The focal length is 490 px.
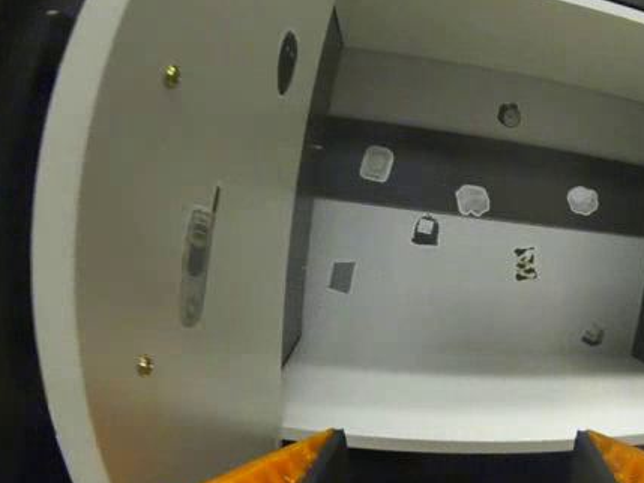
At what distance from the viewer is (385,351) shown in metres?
0.602

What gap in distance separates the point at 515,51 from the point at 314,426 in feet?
1.643

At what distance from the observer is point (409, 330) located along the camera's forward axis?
63.1cm

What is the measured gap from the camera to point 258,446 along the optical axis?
0.284 metres

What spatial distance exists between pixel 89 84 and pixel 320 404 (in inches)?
14.50

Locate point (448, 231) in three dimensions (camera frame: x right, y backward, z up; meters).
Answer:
(0.164, -0.610, 0.014)

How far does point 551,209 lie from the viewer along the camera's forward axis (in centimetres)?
58.7

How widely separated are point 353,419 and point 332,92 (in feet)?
1.475

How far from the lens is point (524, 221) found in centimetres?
59.4

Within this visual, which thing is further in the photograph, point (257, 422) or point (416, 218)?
point (416, 218)

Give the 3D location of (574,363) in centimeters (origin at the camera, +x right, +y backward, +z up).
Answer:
(32.4, -55.3, -19.1)

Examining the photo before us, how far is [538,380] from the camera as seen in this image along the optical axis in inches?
19.44

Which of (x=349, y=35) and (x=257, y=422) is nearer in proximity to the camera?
(x=257, y=422)

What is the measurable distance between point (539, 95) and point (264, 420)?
56.1cm

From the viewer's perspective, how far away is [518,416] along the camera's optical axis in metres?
0.387

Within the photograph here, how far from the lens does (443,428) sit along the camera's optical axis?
0.364 metres

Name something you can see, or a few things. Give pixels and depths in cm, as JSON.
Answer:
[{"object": "cabinet", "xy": [500, 402], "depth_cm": 42.2}]

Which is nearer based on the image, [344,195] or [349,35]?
[349,35]
